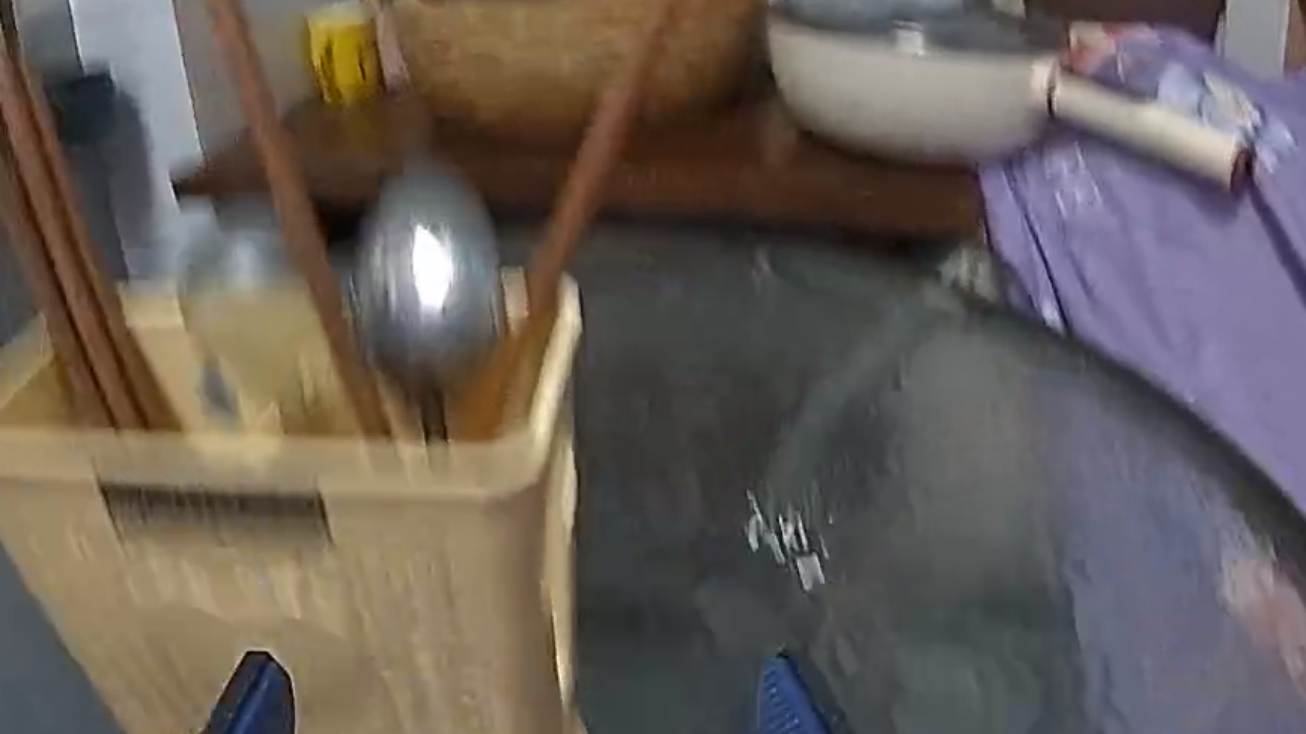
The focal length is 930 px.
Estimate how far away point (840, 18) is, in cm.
69.3
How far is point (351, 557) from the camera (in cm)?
17.6
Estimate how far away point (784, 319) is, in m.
0.525
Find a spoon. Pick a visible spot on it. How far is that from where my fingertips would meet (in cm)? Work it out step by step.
Where the fingertips would meet: at (529, 679), depth ≈ 12.9 cm
Spoon: at (431, 297), depth ≈ 21.1 cm
Forward = object depth - fingertip depth = 21.1 - 12.9 = 8.2 cm
Right of the fingertips ≈ -2.2 cm
Down from the fingertips ≈ -6.6 cm
Total distance = √(forward² + right² + down²) = √(8.2² + (-2.2)² + (-6.6)²) = 10.8 cm
